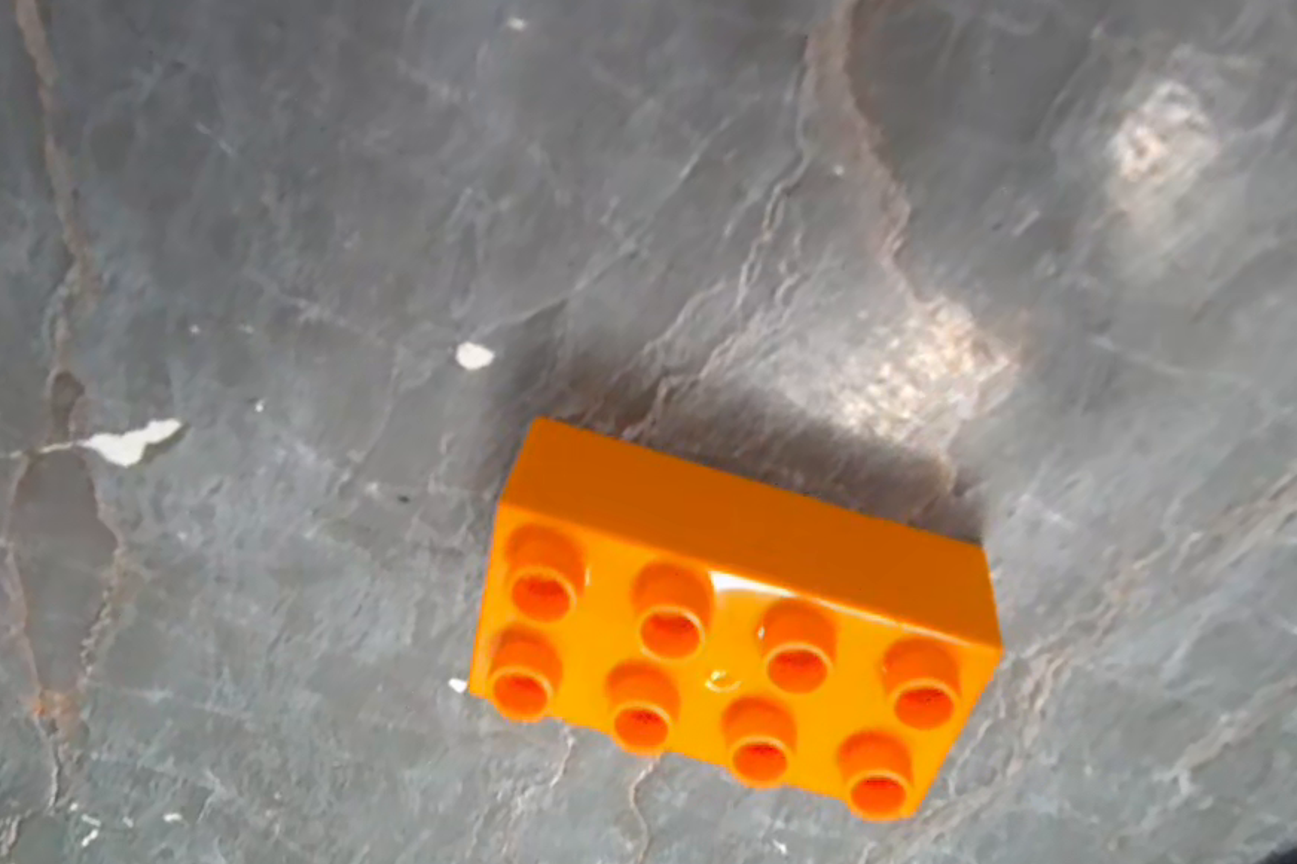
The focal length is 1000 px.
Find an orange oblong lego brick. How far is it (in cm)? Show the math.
Pixel: (766, 632)
Endpoints: (697, 758), (777, 488)
Size in pixels = sqrt((777 - 697)**2 + (758 - 488)**2) = 282 px
Physical size ~ 3.6 cm
Depth = focal length * physical size / size in pixels = 1000 * 3.6 / 282 = 12.8 cm
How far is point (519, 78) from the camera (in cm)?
11.3
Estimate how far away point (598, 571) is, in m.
0.123
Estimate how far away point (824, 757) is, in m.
0.135
